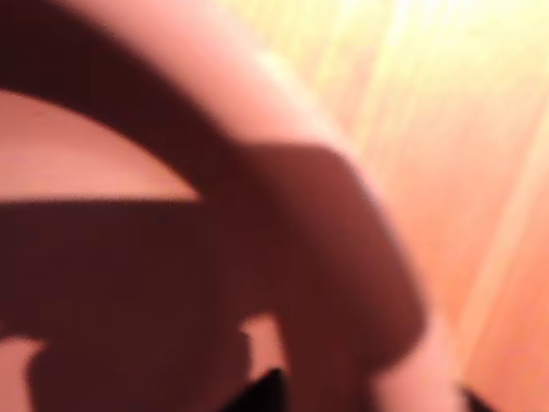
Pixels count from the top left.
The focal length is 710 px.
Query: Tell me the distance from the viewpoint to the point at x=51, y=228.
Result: 7.0 inches
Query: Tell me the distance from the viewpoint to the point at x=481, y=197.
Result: 7.5 inches
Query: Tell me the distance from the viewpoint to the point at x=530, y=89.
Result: 7.3 inches
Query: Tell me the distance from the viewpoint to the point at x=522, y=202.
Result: 7.5 inches
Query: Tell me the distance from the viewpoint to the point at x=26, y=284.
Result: 7.2 inches
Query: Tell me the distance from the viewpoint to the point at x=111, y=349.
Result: 7.4 inches
